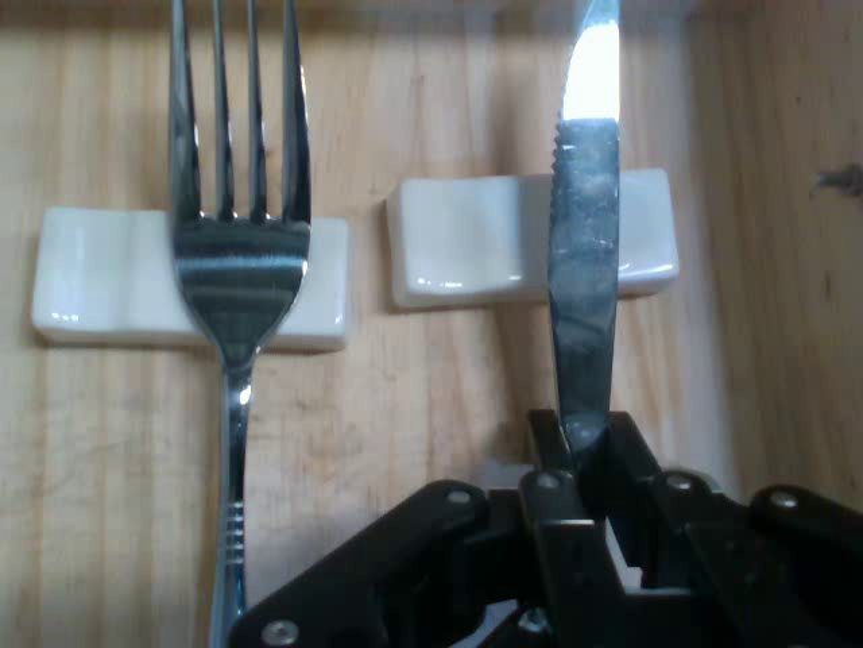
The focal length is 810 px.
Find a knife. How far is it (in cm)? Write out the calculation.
Pixel: (583, 269)
Opposite edges: (550, 235), (618, 236)
Size in pixels = √((618 − 550)² + (236 − 235)²) = 68 px
Physical size ≈ 1.5 cm
Depth = focal length × physical size / size in pixels = 810 × 1.5 / 68 = 17.9 cm
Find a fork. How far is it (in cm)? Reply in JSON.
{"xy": [237, 269], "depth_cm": 20.7}
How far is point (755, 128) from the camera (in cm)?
24.4
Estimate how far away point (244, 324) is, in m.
0.205
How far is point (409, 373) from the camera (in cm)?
22.6
